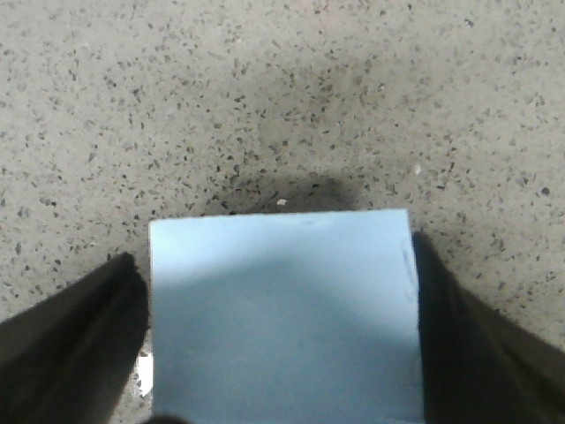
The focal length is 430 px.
1. I'm trying to tell which is farther from the camera, pixel (477, 151) or pixel (215, 337).
pixel (477, 151)
2. Pixel (292, 356) is how far from the camera? Use cm. Leave out the unit.
9.2
3. Does the camera see pixel (51, 21) at a greater distance than pixel (456, 382)?
yes
4. Does pixel (461, 135) fall at a range of less than 7 cm from the camera?
no
5. Let me know the depth of pixel (518, 221). Use cm. Leave out the unit.
15.3
6. What is the direct line distance between pixel (477, 151) and pixel (51, 21)? Use cm. Leave out the unit.
16.5
7. Straight-line distance, pixel (215, 337) to pixel (456, 382)? Use cm. Leave out the unit.
4.9
